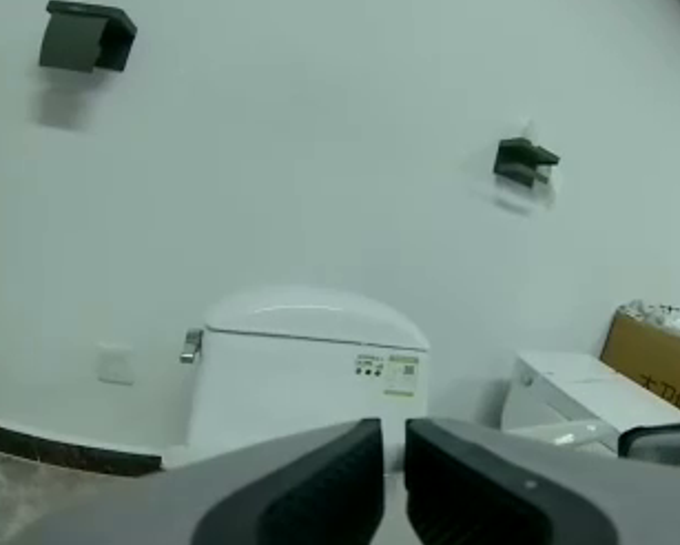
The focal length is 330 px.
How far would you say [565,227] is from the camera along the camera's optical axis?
0.992 metres

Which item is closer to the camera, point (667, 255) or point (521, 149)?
point (521, 149)

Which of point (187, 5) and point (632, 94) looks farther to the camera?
point (632, 94)

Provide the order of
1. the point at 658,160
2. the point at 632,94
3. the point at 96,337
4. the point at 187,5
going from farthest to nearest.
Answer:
the point at 658,160 > the point at 632,94 > the point at 96,337 > the point at 187,5

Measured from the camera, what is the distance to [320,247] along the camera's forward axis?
0.802 metres

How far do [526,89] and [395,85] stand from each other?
1.467 ft

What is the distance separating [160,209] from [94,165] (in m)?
0.180

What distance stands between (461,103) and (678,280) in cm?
175.4

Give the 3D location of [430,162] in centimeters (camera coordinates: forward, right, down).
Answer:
(82.2, 23.3, -28.9)

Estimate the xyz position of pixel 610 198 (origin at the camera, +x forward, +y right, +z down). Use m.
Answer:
(1.026, 1.043, -0.287)

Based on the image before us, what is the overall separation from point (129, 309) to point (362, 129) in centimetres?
68.5

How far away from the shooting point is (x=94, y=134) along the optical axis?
624mm

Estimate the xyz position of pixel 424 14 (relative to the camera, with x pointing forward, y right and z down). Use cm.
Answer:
(72.2, 20.2, -68.3)

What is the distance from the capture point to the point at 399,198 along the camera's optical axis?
2.701 ft

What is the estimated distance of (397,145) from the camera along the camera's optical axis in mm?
791

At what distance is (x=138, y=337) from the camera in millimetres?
742

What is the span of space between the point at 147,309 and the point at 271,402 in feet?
1.388

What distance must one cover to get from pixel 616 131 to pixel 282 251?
4.307 feet

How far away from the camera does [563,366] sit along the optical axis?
88.6 cm

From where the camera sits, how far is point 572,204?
97.9cm

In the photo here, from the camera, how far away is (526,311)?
3.361 feet

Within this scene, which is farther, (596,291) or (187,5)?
(596,291)

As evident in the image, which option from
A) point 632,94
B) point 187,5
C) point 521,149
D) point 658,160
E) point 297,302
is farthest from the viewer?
point 658,160
